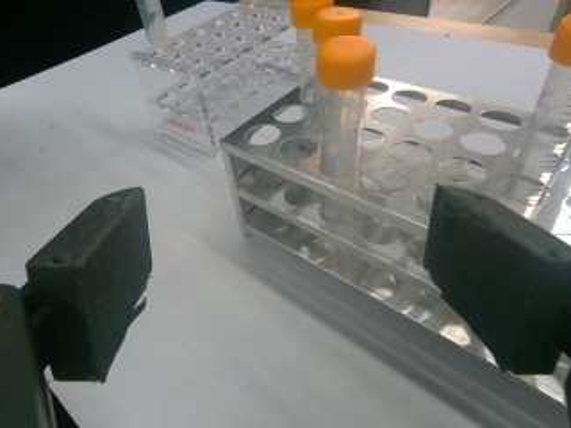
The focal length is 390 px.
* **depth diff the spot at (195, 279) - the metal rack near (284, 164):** 0.045 m
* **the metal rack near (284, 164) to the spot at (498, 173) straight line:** 0.090 m
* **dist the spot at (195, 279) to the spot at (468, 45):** 0.387 m
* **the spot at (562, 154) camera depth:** 0.160 m
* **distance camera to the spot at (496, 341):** 0.082 m
